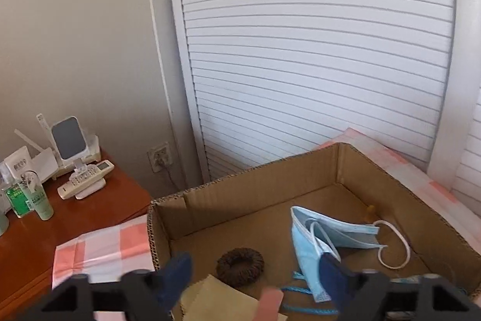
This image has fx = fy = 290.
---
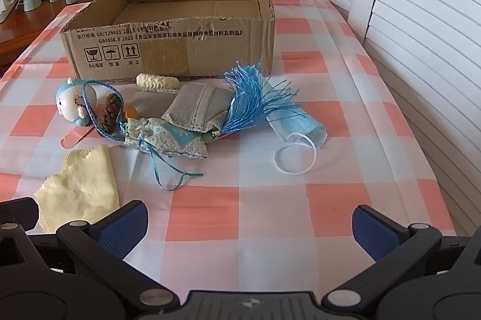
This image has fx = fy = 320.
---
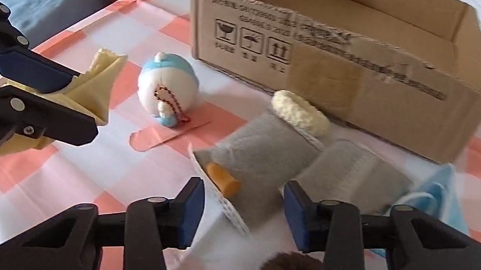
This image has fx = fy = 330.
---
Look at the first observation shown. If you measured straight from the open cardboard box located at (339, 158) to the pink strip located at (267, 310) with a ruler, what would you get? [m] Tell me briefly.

0.216 metres or so.

